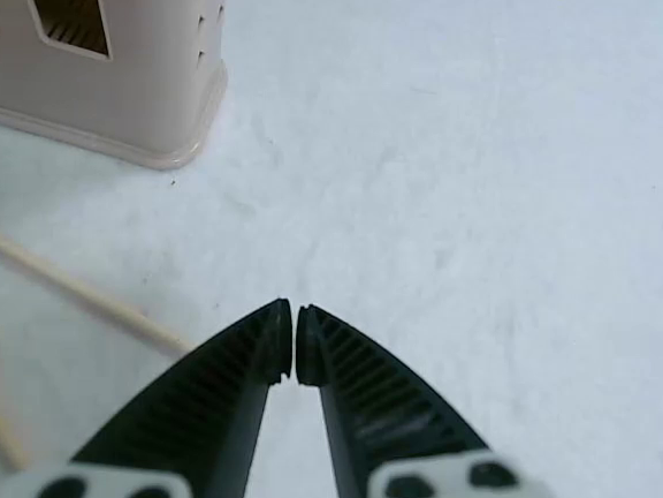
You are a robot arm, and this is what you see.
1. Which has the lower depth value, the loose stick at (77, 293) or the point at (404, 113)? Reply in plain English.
The loose stick at (77, 293) sits closer.
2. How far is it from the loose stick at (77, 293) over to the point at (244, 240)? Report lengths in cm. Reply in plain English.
roughly 6.8 cm
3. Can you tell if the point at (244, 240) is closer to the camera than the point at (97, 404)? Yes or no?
no
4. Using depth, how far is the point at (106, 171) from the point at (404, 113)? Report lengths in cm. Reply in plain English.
They're about 15.1 cm apart.
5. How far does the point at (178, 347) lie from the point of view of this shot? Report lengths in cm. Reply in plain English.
It's about 19.8 cm away.
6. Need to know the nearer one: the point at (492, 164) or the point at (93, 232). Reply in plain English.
The point at (93, 232) is the nearer one.
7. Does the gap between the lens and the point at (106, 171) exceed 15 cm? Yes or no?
yes
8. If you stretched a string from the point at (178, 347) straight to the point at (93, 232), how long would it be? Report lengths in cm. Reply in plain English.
Around 6.0 cm.
